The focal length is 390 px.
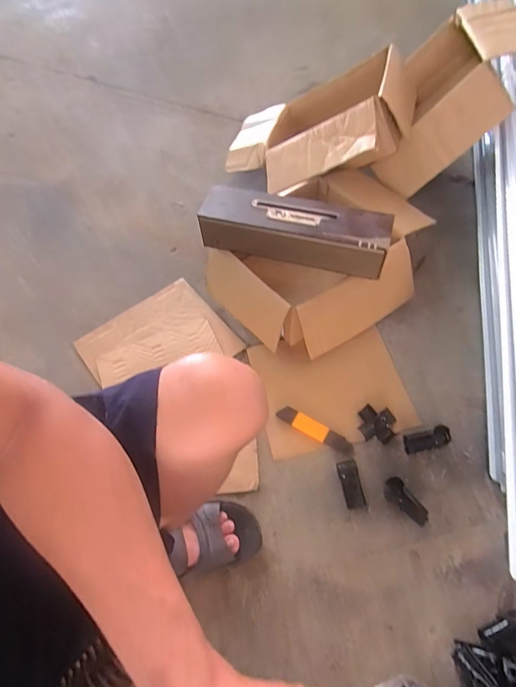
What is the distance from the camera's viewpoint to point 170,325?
89.7 centimetres

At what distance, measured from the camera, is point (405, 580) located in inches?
24.27

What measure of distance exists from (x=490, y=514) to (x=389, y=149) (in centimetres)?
84.3

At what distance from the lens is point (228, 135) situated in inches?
48.95

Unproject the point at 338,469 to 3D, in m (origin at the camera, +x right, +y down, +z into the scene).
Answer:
(0.146, 0.228, 0.695)

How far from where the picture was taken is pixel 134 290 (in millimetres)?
981

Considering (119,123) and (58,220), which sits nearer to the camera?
(58,220)

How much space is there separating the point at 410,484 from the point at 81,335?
2.527ft

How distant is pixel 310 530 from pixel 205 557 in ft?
0.597

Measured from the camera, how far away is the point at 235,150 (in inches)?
45.47

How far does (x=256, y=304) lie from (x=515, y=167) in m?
0.718

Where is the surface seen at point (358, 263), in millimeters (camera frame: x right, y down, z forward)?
(196, -156, 755)

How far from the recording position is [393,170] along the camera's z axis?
1003 millimetres

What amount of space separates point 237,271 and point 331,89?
2.138 feet

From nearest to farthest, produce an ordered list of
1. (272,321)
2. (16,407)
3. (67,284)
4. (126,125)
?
(16,407) → (272,321) → (67,284) → (126,125)

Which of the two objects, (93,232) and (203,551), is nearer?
(203,551)

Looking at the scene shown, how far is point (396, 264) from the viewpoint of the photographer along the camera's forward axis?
0.848m

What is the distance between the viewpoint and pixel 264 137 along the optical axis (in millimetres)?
1174

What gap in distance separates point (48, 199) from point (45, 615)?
114.8cm

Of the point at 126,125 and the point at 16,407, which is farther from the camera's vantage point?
the point at 126,125

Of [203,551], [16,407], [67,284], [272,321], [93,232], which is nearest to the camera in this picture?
[16,407]

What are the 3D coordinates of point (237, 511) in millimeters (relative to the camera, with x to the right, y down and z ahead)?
(-36, 290, 661)

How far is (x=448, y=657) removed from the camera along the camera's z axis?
1.835ft
